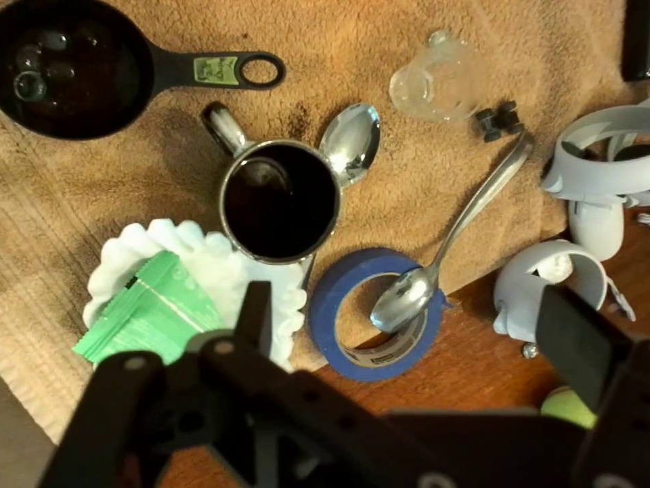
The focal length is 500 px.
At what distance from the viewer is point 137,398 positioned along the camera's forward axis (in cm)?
9.5

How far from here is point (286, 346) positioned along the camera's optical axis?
341 mm

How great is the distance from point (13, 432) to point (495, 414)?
1.29m

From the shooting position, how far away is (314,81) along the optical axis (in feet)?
1.16

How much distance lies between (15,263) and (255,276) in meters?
0.16

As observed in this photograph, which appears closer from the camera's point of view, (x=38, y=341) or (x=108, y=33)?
(x=108, y=33)

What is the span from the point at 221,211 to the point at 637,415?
0.23m

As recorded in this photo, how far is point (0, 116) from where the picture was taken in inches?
12.25

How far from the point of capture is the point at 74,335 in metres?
0.35

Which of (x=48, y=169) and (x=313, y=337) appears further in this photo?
(x=313, y=337)

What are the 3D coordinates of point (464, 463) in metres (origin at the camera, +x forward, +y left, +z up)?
(0.084, -0.023, -0.037)

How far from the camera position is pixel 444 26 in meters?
0.38

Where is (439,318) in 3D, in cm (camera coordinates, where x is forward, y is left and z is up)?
(41.1, -9.3, -6.1)

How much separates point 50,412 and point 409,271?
0.950 ft

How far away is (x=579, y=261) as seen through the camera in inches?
17.52

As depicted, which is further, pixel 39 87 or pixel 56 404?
pixel 56 404

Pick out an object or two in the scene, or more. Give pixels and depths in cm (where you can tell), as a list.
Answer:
- blue tape (325,319): 37.9 cm
- dark mug (278,203): 35.5 cm
- spoon (407,301): 39.3 cm
- small glass (441,84)
- white coffee filters (217,268): 36.2 cm

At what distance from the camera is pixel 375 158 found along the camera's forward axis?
38.5 cm
